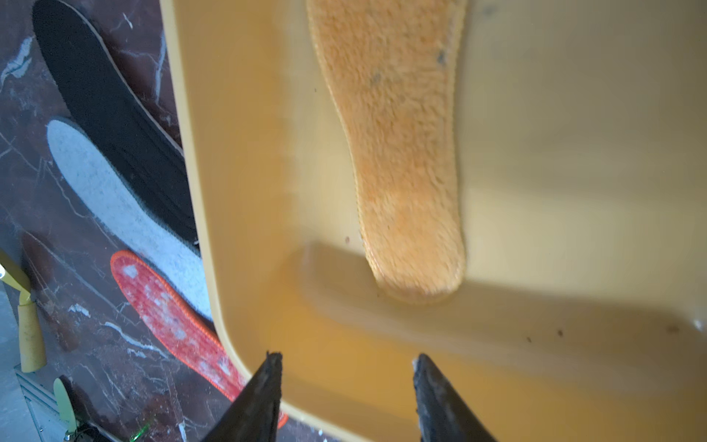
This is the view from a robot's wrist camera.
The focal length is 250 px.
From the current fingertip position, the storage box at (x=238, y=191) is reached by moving 5.6 centimeters to the left, 4.4 centimeters up and 5.8 centimeters forward.
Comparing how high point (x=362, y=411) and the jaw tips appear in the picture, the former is lower.
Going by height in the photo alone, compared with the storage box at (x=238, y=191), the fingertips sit lower.
